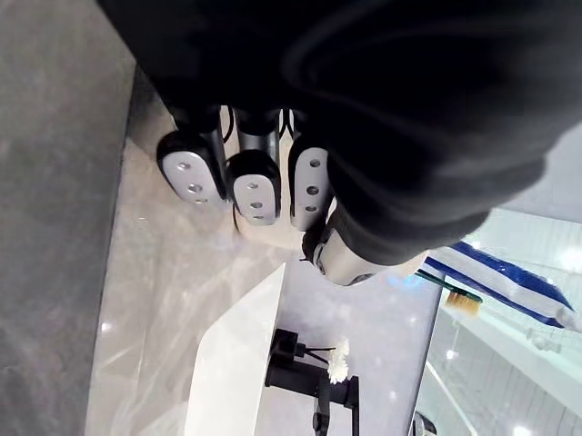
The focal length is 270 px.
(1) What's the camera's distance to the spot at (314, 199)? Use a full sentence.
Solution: The z-distance from the camera to the spot at (314, 199) is 104 mm.
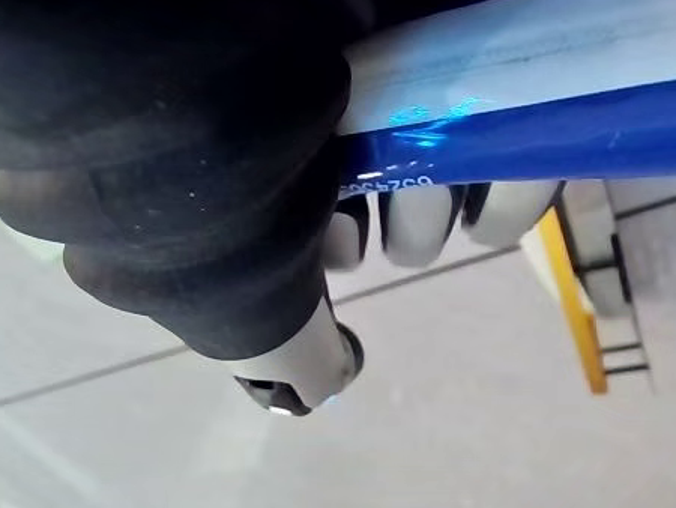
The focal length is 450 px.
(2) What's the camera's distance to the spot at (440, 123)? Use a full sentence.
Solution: The z-distance from the camera to the spot at (440, 123) is 76 mm.
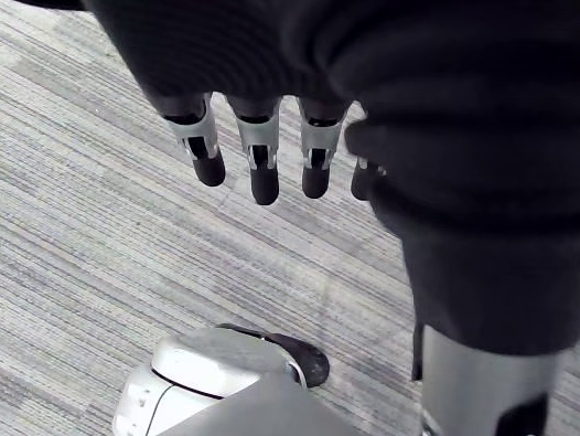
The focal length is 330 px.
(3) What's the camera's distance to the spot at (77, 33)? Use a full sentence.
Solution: The z-distance from the camera to the spot at (77, 33) is 648 mm.
